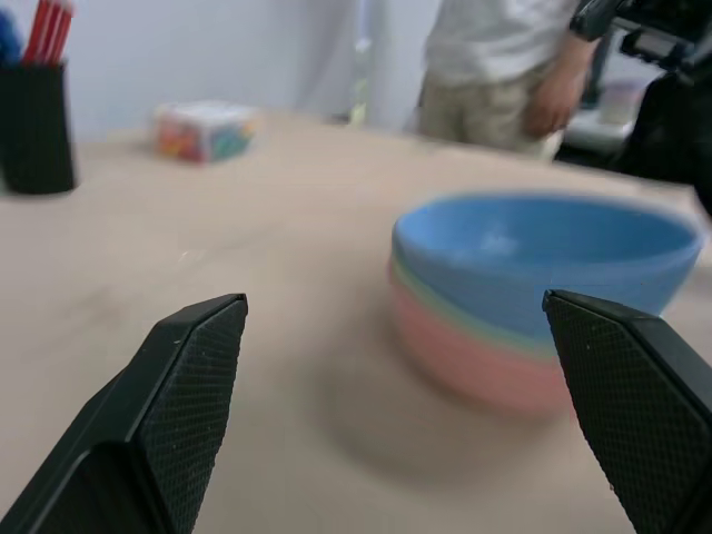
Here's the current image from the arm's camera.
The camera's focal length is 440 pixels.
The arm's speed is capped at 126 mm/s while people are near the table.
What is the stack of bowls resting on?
A pale tabletop
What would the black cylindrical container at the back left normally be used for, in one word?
Storage
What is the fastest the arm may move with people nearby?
126 mm/s
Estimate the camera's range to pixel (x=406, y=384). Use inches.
9.2 inches
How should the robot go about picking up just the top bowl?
Grip its rim gently and lift straight up
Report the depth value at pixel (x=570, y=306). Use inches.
3.6 inches
